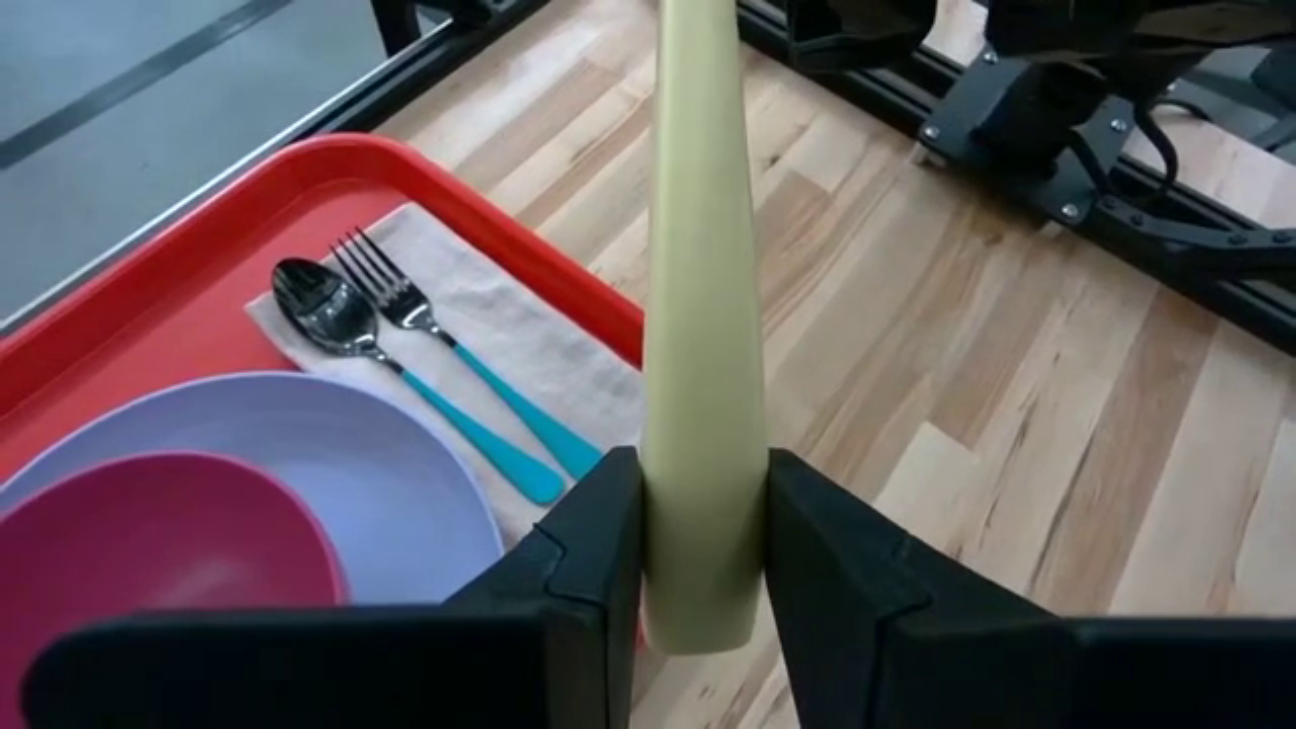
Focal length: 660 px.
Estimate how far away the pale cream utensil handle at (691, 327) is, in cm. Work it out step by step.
Actual size ≈ 1.6 cm
Opposite edges: (646, 327), (758, 327)
Apparent size = 758 - 646 = 112 px
Depth = focal length · actual size / apparent size = 660 · 1.6 / 112 = 9.4 cm
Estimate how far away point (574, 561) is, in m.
0.068
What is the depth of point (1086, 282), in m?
0.448
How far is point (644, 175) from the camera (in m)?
0.457
